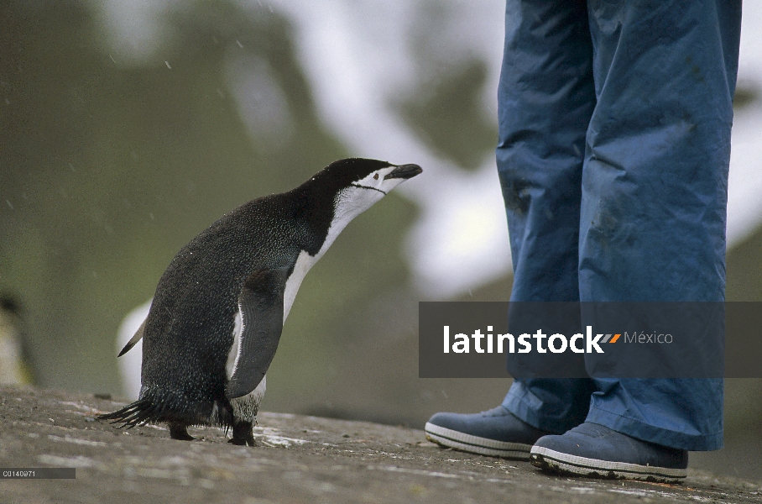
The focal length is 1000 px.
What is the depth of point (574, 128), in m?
2.23
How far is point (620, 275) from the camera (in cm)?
196.6
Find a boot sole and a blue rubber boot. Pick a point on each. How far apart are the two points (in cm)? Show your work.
Boot sole: pixel (602, 468), depth ≈ 186.1 cm
Blue rubber boot: pixel (608, 455), depth ≈ 186.8 cm
Offset across the image ≈ 2.6 cm
Depth offset = 186.8 - 186.1 = 0.7 cm
Distance = √(offset across the image² + depth offset²) = √(2.6² + 0.7²) = 2.7 cm
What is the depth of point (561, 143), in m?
2.22
